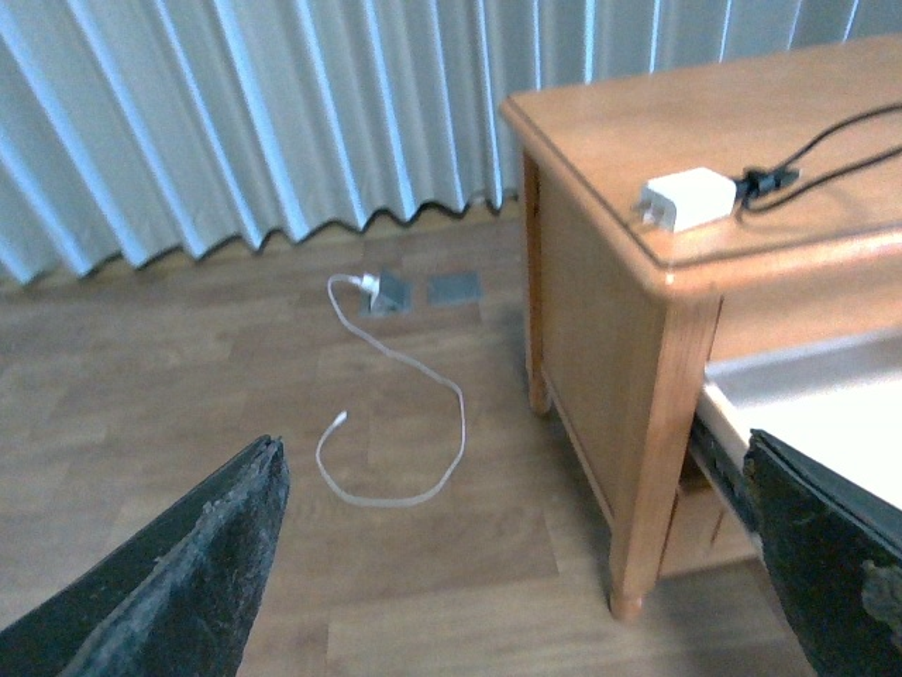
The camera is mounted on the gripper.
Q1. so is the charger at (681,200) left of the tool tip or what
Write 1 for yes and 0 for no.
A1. 0

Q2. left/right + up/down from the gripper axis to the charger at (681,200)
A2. 5.3 inches right, 1.1 inches down

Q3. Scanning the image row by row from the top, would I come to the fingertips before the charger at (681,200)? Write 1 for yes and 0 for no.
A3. 0

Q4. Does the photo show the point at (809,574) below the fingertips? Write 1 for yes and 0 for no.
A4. 1

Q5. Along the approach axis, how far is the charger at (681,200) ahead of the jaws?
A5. approx. 10.7 inches

